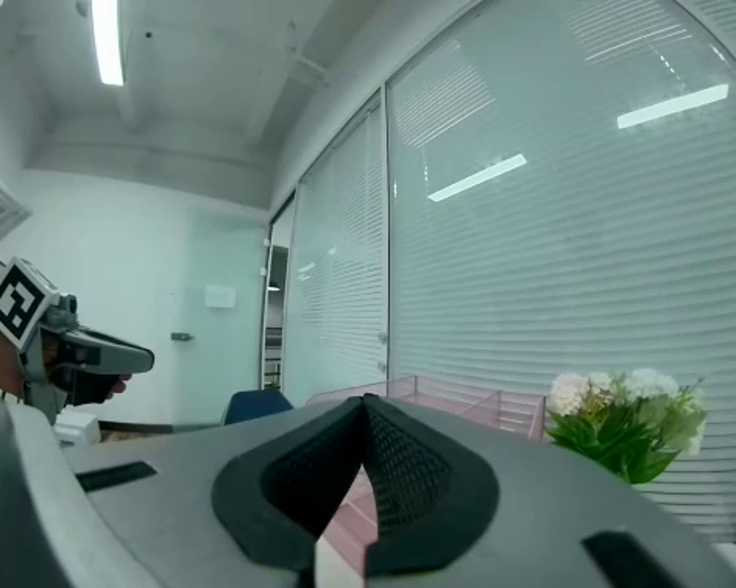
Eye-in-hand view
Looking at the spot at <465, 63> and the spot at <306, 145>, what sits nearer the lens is the spot at <465, 63>.
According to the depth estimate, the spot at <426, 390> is 60.0 cm from the camera.
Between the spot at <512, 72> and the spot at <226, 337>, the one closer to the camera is the spot at <512, 72>.
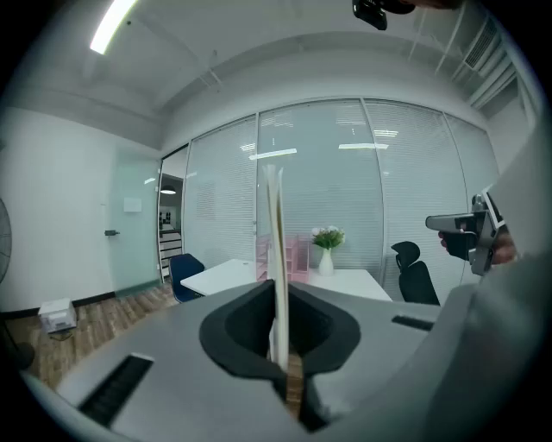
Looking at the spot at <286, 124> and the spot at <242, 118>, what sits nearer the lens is the spot at <286, 124>.
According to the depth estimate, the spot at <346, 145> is 98.2 cm from the camera.
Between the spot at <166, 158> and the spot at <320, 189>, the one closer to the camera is the spot at <320, 189>.
